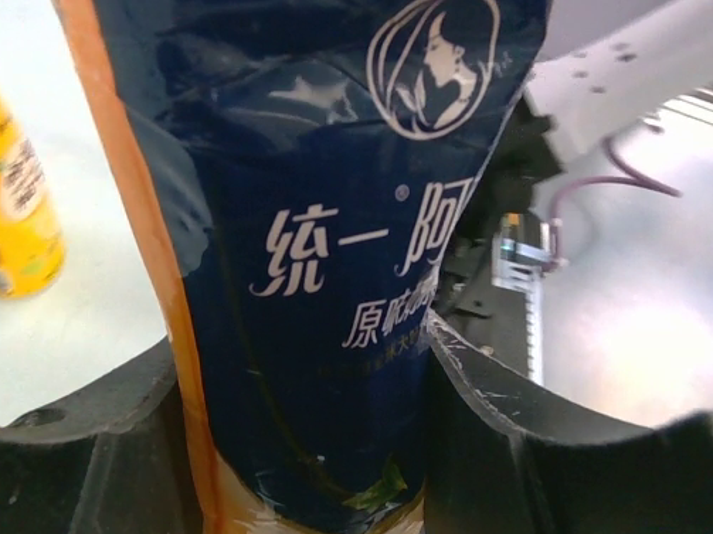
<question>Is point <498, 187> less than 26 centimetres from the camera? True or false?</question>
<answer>false</answer>
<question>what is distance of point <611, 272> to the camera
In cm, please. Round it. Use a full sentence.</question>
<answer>The distance between the lens and point <611, 272> is 56 centimetres.</answer>
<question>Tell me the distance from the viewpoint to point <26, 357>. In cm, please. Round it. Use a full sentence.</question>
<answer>Point <26, 357> lies at roughly 37 centimetres from the camera.</answer>
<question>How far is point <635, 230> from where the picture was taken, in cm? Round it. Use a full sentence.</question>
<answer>Point <635, 230> lies at roughly 60 centimetres from the camera.</answer>
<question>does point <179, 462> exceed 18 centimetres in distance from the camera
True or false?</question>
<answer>false</answer>
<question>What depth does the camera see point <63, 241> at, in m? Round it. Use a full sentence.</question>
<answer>Point <63, 241> appears at a camera distance of 0.40 metres.</answer>
